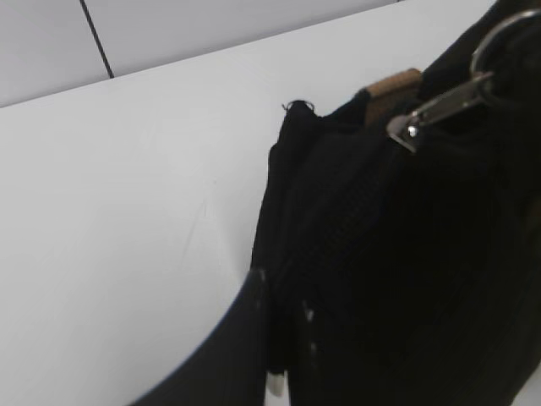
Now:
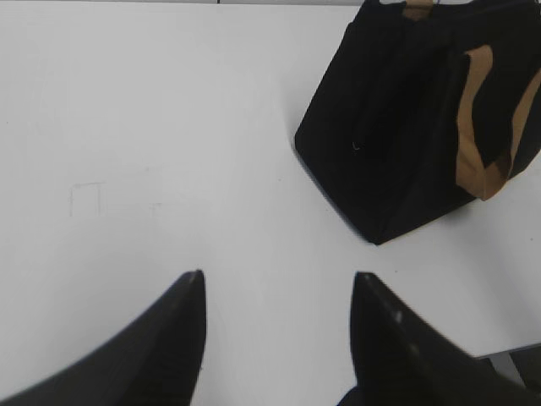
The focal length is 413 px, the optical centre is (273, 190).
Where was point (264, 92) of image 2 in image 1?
[120, 231]
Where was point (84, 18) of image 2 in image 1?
out of view
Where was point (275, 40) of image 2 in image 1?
[127, 125]
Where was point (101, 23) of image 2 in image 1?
out of view
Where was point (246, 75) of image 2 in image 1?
[89, 207]
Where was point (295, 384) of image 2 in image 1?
out of view
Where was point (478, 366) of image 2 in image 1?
on the gripper
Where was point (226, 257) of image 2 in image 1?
out of view
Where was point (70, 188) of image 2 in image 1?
out of view
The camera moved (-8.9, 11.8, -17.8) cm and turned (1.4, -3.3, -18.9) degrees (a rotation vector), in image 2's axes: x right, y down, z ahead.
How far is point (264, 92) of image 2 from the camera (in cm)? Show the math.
Same point in image 1: (120, 231)
Lens distortion: small
Without the rotation = (120, 231) rotated by (-1.4, 3.3, 18.9) degrees = (139, 193)
Shift in x = 139 - 264 = -125 px
Pixels from centre = 139 - 273 = -134 px
Depth = (focal length · move right - pixels from centre · move ahead) / shift = (413 · (-8.9) - (-134) · (-17.8)) / (-125) = (-3675.7 - 2385.2) / (-125) = -6060.9 / (-125) = 48.5 cm
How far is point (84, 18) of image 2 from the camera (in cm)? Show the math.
Same point in image 1: out of view, so can't triangulate
Depth by eye ≈ 55.1 cm
